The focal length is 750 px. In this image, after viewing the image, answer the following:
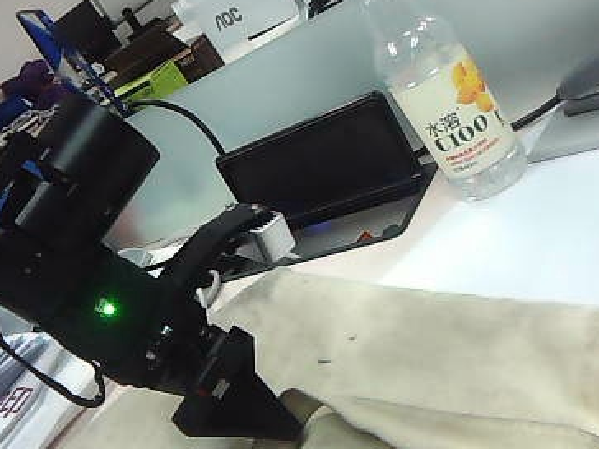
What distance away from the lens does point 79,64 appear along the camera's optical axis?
108.3cm

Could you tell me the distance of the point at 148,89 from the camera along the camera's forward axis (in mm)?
1119

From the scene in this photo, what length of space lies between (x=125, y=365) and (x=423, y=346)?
0.572 ft

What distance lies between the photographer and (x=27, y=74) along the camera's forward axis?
14.570 feet

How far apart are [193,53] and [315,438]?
2.768 feet

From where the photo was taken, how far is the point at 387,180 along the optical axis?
0.710m

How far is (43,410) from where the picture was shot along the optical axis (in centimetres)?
68.5

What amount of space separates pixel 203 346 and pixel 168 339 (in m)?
0.022

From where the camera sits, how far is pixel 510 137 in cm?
57.2

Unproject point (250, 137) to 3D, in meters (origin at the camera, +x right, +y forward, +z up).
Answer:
(-0.053, 0.811, 0.095)

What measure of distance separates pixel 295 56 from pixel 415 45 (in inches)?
8.14

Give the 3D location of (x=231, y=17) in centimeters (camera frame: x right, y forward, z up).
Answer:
(-9.3, 101.5, 28.3)

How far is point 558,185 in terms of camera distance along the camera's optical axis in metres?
0.536

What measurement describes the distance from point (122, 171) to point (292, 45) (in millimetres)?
369

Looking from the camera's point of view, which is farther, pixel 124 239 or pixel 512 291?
pixel 124 239

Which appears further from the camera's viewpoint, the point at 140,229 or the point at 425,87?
the point at 140,229

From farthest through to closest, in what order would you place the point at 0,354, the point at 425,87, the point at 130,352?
1. the point at 0,354
2. the point at 425,87
3. the point at 130,352

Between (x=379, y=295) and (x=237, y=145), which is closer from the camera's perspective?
(x=379, y=295)

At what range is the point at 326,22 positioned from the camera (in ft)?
2.248

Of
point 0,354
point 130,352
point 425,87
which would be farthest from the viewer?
point 0,354

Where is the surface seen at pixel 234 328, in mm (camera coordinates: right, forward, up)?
(-34, 395, -55)

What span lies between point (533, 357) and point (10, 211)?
27.1 cm

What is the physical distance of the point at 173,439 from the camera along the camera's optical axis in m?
0.471
